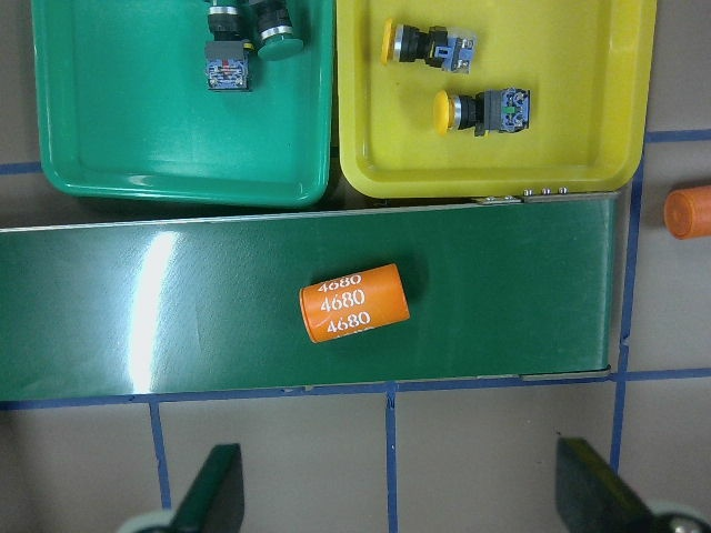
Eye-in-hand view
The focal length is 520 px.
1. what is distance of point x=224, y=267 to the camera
Close to 43.0 cm.
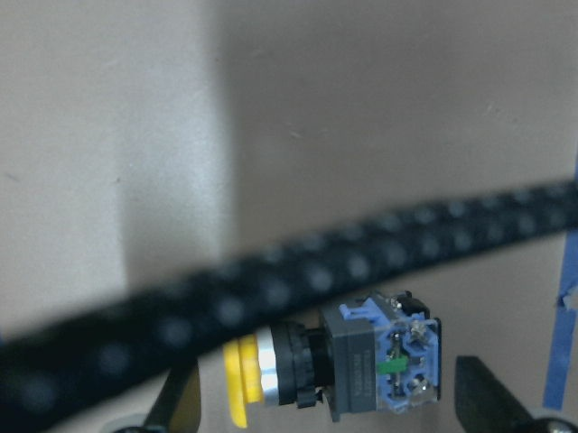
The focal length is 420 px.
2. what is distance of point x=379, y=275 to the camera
Close to 17.2 cm.
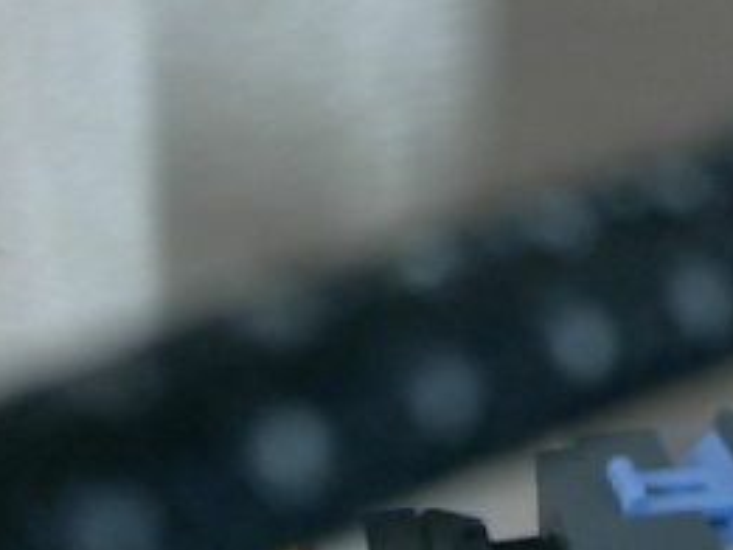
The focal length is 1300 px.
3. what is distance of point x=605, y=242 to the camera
Close to 16.2 cm.
